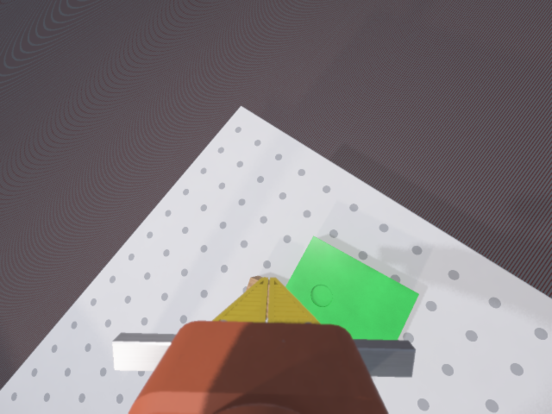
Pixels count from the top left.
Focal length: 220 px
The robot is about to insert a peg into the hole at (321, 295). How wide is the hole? 0.029 m
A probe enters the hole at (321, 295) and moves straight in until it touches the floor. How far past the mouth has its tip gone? 0.005 m
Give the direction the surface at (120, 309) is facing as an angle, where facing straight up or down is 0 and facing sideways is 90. 0°
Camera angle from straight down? 18°
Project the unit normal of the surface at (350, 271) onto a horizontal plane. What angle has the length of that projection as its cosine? 90°
